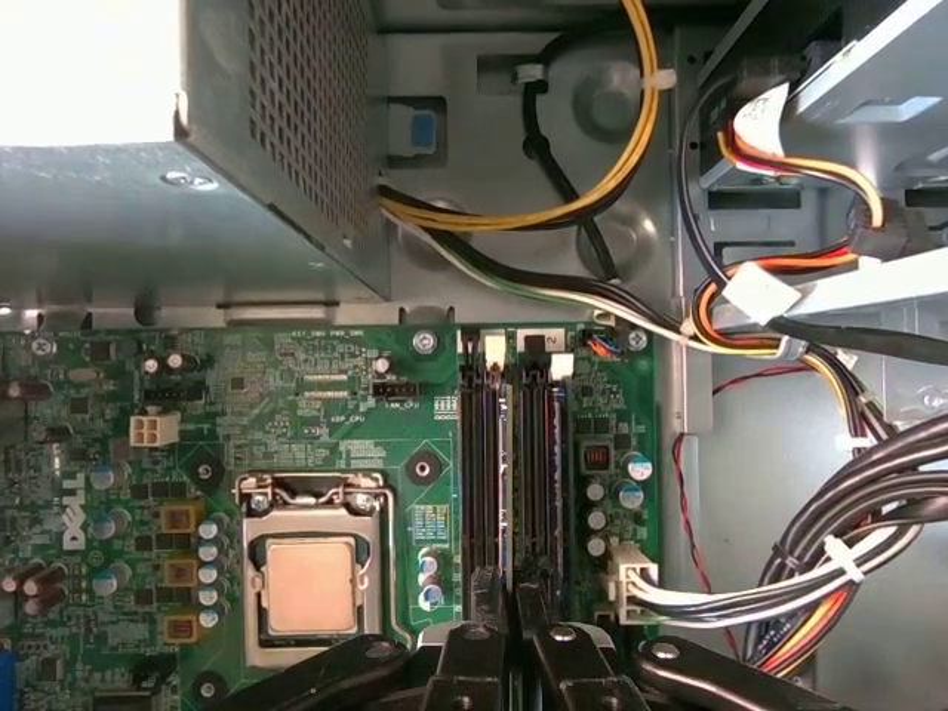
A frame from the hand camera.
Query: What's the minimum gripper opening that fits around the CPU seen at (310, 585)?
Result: 3.1 centimeters
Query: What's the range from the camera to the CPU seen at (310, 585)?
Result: 19.4 centimeters
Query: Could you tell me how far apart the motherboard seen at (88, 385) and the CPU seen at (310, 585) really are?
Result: 10.3 centimeters
